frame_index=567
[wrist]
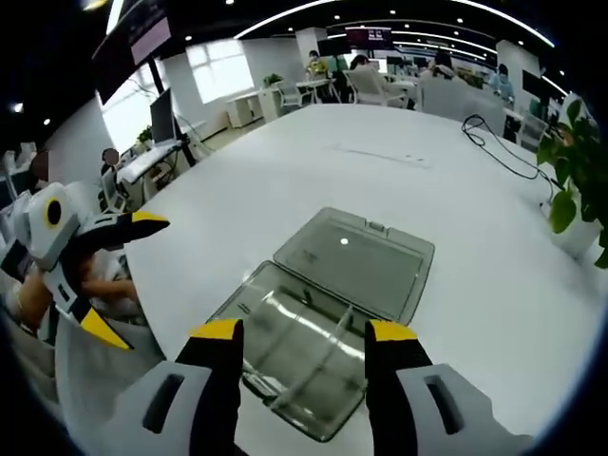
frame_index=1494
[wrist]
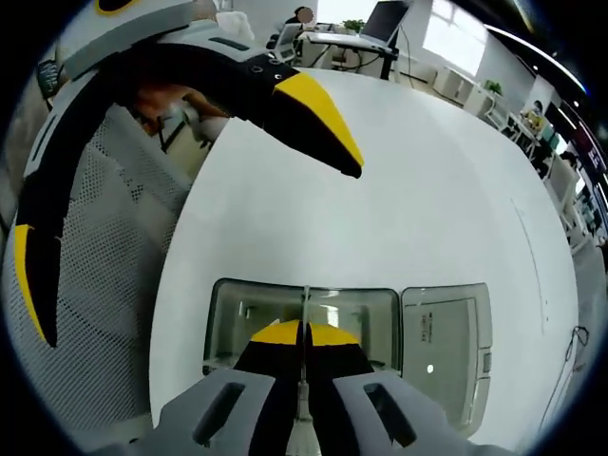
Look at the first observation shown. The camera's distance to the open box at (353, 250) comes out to 23.1 cm.
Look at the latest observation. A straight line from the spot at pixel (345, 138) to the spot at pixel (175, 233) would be 18.6 cm long.
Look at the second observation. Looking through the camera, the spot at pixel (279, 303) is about 15.0 cm away.
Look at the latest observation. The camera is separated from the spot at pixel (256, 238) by 17.9 cm.
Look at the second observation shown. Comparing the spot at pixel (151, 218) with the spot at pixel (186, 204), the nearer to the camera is the spot at pixel (151, 218).
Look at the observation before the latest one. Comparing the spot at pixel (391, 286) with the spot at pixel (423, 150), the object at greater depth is the spot at pixel (423, 150).
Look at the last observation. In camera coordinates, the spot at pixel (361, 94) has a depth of 36.1 cm.
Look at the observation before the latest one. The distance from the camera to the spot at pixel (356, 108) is 83.3 cm.
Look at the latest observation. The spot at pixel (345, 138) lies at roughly 7.0 cm from the camera.
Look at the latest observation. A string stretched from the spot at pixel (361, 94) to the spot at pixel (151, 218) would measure 45.6 cm.
